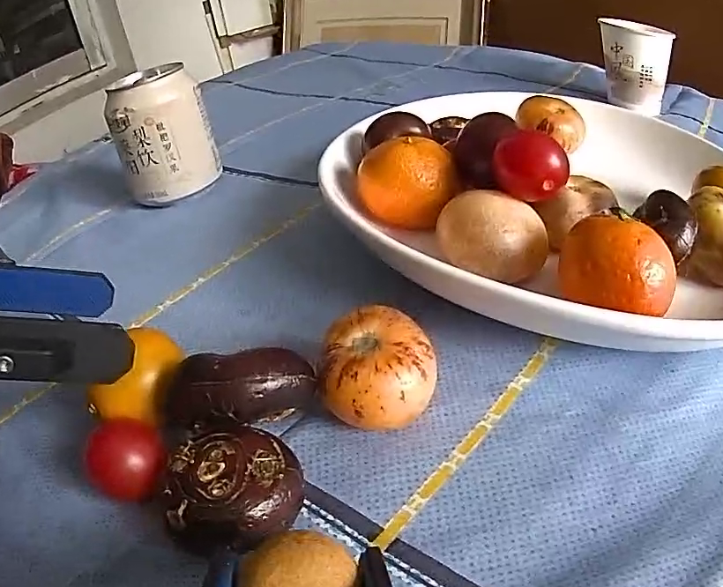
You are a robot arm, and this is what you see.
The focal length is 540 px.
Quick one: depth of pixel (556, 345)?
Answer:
The camera is separated from pixel (556, 345) by 199 millimetres.
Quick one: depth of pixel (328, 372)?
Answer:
The camera is separated from pixel (328, 372) by 165 millimetres.
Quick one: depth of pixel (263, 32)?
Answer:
The camera is separated from pixel (263, 32) by 1585 millimetres.
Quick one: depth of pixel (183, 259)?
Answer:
The camera is separated from pixel (183, 259) by 284 millimetres.
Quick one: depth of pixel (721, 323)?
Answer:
The camera is separated from pixel (721, 323) by 150 millimetres.
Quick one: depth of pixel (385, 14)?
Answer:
The camera is separated from pixel (385, 14) by 1370 millimetres.
